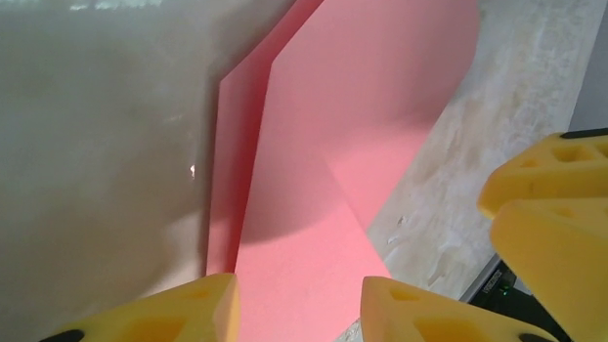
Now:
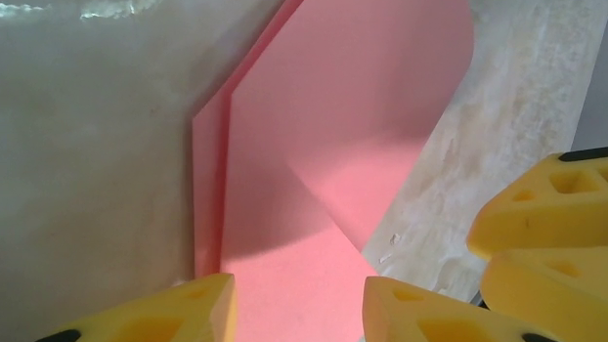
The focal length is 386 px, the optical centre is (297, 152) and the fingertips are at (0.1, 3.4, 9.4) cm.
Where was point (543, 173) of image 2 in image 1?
[546, 147]
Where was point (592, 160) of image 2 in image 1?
[590, 138]
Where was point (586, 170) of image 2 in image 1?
[585, 145]
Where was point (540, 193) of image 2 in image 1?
[543, 162]
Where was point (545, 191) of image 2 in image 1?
[548, 160]
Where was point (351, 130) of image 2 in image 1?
[371, 112]
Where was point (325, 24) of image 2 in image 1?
[355, 12]
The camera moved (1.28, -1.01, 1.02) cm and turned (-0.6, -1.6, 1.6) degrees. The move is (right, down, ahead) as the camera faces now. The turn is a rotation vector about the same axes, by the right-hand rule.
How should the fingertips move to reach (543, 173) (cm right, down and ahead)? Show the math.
Match in image 1: (546, 147)
Lens distortion: small
Corrected for the turn = (546, 147) rotated by (0.6, 1.6, -1.6) degrees = (561, 136)
Disparity in y = 136 - 173 = -37 px
Pixels from centre = 136 - 152 = -16 px
Depth = (focal length × move down - pixels from centre × move ahead) / disparity = (386 × (-1.01) - (-16) × 1.02) / (-37) = (-389.86 - (-16.32)) / (-37) = -373.54 / (-37) = 10.1 cm
Right of the camera = (x - centre x) × depth / focal length = (543 - 297) × 10.1 / 386 = 6.4 cm
Down from the camera = (y - centre y) × depth / focal length = (173 - 152) × 10.1 / 386 = 0.5 cm
From the fingertips = (right, down, depth) - fingertips = (6.4, 0.5, 10.1) - (0.1, 3.4, 9.4) = (6.3, -2.9, 0.7) cm
Would the fingertips close on that exact spot? no
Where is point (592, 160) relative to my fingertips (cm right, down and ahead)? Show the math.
Match in image 1: (590, 138)
Lens distortion: small
Corrected for the turn = (590, 138) rotated by (0.6, 1.6, -1.6) degrees = (607, 125)
Disparity in y = 125 - 160 = -35 px
Pixels from centre = 125 - 152 = -27 px
Depth = (focal length × move down - pixels from centre × move ahead) / disparity = (386 × (-1.01) - (-27) × 1.02) / (-35) = (-389.86 - (-27.54)) / (-35) = -362.32 / (-35) = 10.4 cm
Right of the camera = (x - centre x) × depth / focal length = (592 - 297) × 10.4 / 386 = 7.9 cm
Down from the camera = (y - centre y) × depth / focal length = (160 - 152) × 10.4 / 386 = 0.2 cm
From the fingertips = (right, down, depth) - fingertips = (7.9, 0.2, 10.4) - (0.1, 3.4, 9.4) = (7.8, -3.2, 1.0) cm
Would the fingertips close on that exact spot? no
